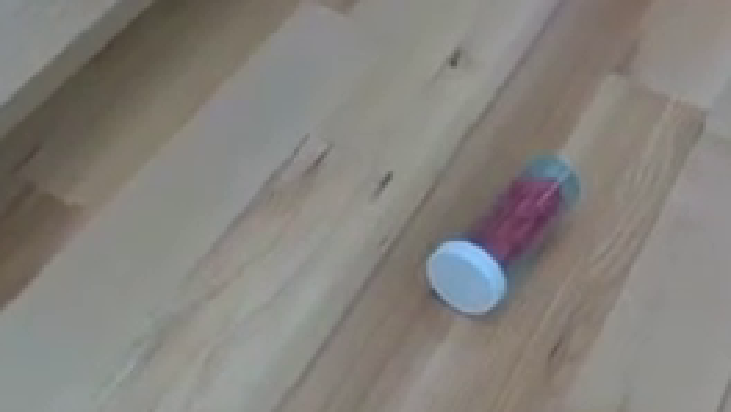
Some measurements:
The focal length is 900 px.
Operator: Can you measure the red bottle at pixel x=505, y=230 to point x=652, y=230 in millimeters? No need to be exact.
Robot: 64 millimeters
Operator: From where this photo was taken, how far away is the red bottle at pixel x=505, y=230 in millimeters? No need to be exact.
Robot: 311 millimeters
Operator: Point x=59, y=335 or point x=436, y=167, farther from camera?
Robot: Point x=436, y=167
